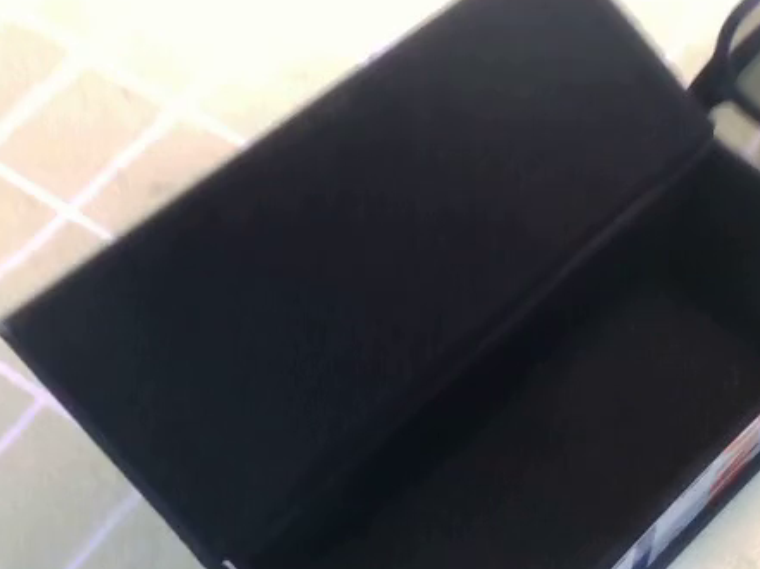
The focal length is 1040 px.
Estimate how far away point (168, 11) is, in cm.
35.0
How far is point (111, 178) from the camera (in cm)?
32.0
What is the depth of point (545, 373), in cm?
27.0
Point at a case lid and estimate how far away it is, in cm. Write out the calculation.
Position in the image: (261, 331)
Opposite edges: (107, 449), (636, 35)
Apparent span = sqrt((636 - 107)^2 + (449 - 35)^2) = 672 px
True span ≈ 16.0 cm
Distance from the camera = focal length * true span / apparent span = 1040 * 16.0 / 672 = 24.8 cm
